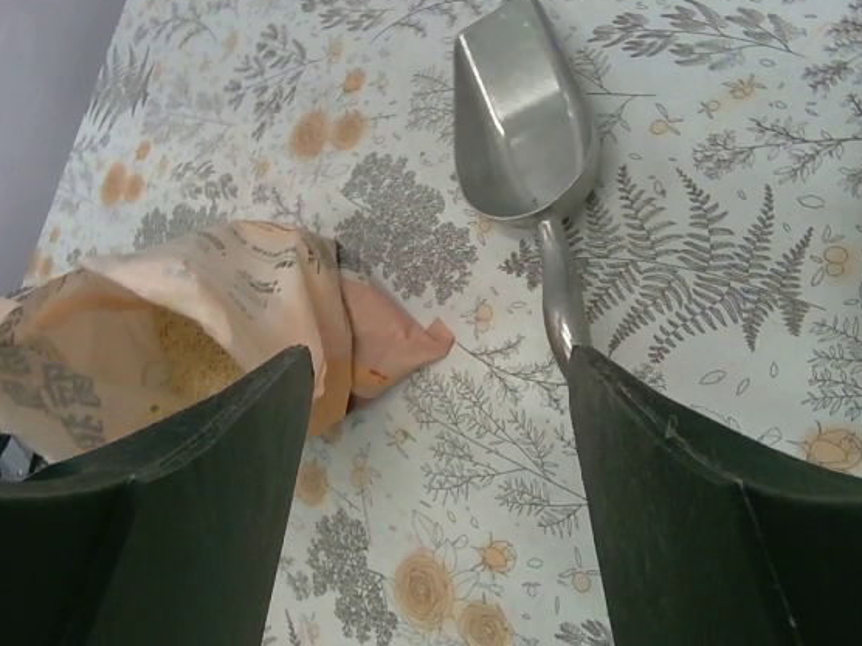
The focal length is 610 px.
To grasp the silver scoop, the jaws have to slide right.
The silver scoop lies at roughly 358 mm from the camera.
